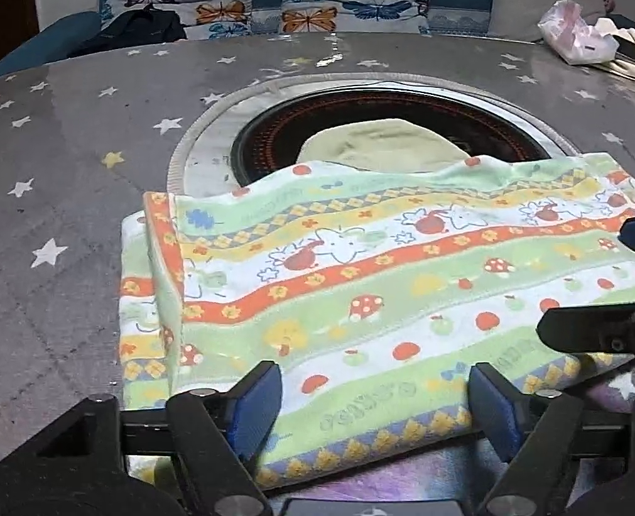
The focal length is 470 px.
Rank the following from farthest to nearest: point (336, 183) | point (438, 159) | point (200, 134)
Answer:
point (200, 134), point (438, 159), point (336, 183)

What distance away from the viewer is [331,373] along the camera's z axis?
160 mm

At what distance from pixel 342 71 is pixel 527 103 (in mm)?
189

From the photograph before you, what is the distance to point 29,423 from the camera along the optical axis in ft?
0.52

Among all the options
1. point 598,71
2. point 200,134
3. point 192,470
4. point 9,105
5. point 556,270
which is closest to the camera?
point 192,470

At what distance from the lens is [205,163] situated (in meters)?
0.32

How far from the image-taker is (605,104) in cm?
42.6

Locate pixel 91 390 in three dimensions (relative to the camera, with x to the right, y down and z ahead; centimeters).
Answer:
(-9.6, 5.4, 17.4)

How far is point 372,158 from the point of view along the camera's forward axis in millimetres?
297

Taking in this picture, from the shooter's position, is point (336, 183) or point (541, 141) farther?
point (541, 141)

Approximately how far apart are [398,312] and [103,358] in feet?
0.42

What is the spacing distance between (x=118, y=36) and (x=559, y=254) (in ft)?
4.98

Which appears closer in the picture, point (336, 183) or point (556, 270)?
point (556, 270)

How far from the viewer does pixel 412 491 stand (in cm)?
14.2

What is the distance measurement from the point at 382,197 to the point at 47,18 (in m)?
2.21

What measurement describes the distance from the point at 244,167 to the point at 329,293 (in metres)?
0.15

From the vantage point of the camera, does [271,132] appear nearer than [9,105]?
Yes

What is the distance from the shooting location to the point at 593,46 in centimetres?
50.8

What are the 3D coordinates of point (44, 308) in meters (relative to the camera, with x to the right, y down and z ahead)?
(-0.140, 0.025, 0.209)

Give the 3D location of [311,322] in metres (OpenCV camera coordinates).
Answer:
(-0.003, 0.025, 0.179)

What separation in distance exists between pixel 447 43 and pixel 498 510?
2.018 ft

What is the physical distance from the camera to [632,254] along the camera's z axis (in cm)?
21.0

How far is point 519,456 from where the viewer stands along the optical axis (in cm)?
6.9
